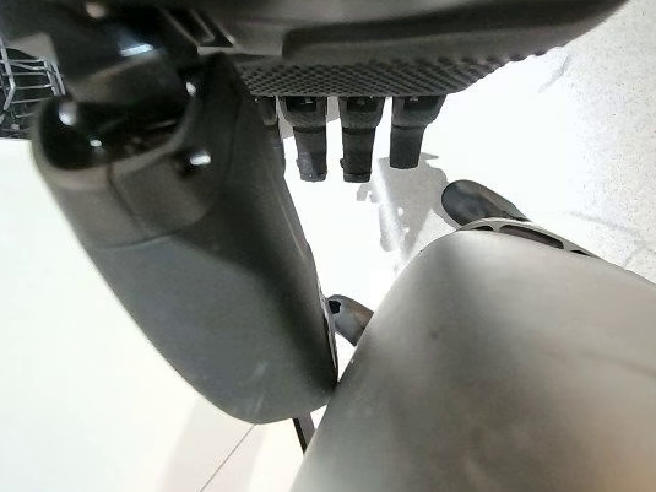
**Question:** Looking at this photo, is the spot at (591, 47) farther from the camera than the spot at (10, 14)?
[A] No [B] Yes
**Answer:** [B]

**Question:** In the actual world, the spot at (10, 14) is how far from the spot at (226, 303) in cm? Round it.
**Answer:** 5 cm

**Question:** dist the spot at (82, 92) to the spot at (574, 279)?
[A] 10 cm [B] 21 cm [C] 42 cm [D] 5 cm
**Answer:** [A]

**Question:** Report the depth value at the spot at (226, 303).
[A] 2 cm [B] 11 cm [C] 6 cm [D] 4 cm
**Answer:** [C]

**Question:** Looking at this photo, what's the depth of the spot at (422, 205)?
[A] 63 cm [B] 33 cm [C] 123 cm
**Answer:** [A]

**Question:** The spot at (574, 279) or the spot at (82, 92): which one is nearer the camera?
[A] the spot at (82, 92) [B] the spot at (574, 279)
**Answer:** [A]

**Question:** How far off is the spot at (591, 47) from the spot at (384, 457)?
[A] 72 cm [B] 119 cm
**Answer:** [A]

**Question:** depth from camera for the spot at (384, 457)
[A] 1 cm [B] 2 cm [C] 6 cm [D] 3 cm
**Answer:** [C]

